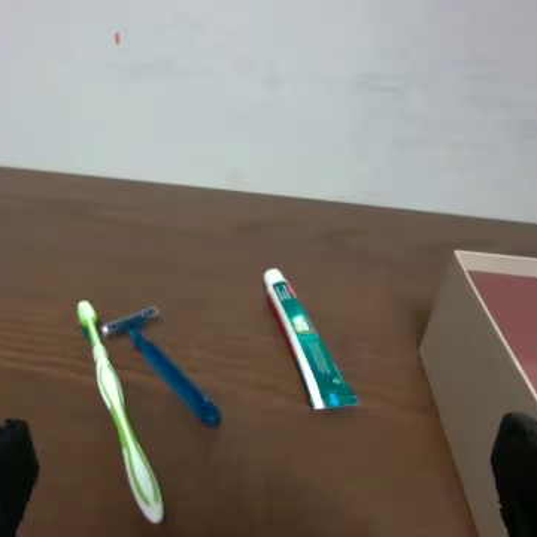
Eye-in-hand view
Input: Answer right or left: where is the toothpaste seen at (327, 387) relative to the blue razor seen at (127, 325) in the photo?
Output: right
Input: To get to the toothbrush seen at (140, 478), which way along the depth axis does the blue razor seen at (127, 325) move, closer to the camera or farther from it?
Output: closer
Input: Imagine someone sliding the toothpaste seen at (327, 387) over to the toothbrush seen at (140, 478). Right or left, in the image?
Output: left
Input: Relative to where the toothpaste seen at (327, 387) is in the frame, is the toothbrush seen at (140, 478) up or down?
Output: down
Input: The blue razor seen at (127, 325) doesn't move. Which direction in the frame, up or down, does the toothbrush seen at (140, 478) have to travel to reach it?
Output: up
